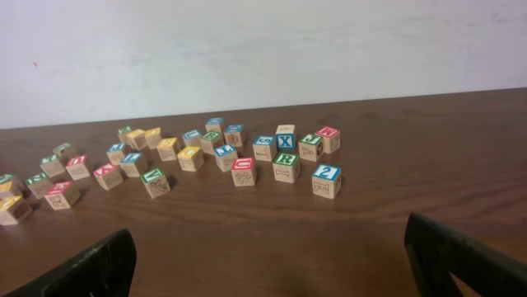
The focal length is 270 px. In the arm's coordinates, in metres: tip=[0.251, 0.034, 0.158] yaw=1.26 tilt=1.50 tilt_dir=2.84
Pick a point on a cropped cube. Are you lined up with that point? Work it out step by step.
Cropped cube: at (328, 132)
Going straight down, the gripper lands: below the image
Offset right in the image ≈ 0.089 m
Offset up in the image ≈ 0.323 m
Image right, in the arm's axes = (cos(yaw), sin(yaw)) = (cos(1.26), sin(1.26)) = (0.306, 0.952)
Image up, in the arm's axes = (-sin(yaw), cos(yaw)) = (-0.952, 0.306)
Move = offset right × image right + offset up × image up = 0.089 × (0.306, 0.952) + 0.323 × (-0.952, 0.306) = (-0.280, 0.184) m
New position = tip + move = (0.251, 0.034) + (-0.280, 0.184) = (-0.029, 0.218) m
Distance to move = √((-0.280)² + 0.184²) = 0.335 m
Lined up (within 0.02 m)? 0.335 ≥ 0.02, so no
